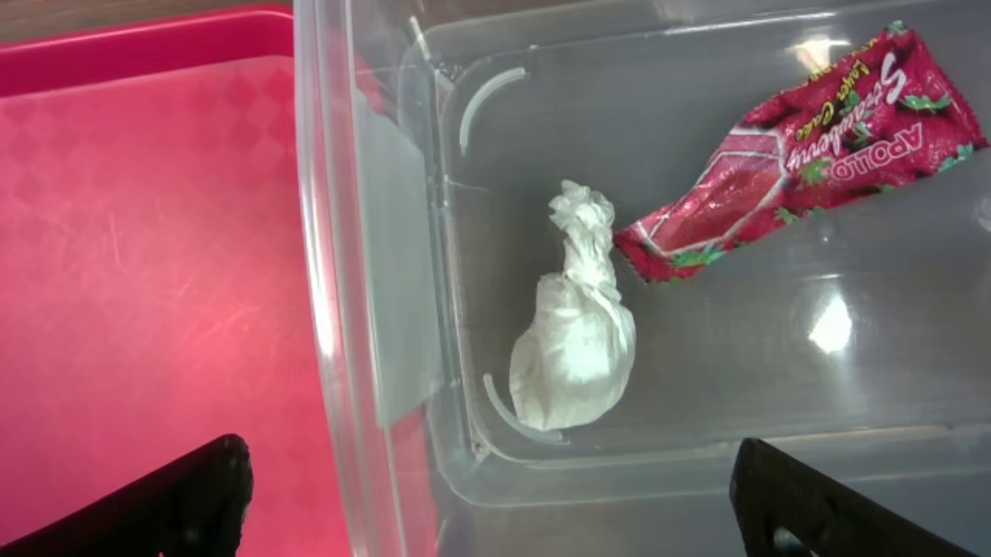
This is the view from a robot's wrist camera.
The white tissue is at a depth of 16.3 centimetres.
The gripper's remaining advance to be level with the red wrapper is 11.4 centimetres.
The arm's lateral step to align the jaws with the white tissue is 2.6 centimetres right.
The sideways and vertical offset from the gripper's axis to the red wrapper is 11.1 centimetres right and 3.8 centimetres up.
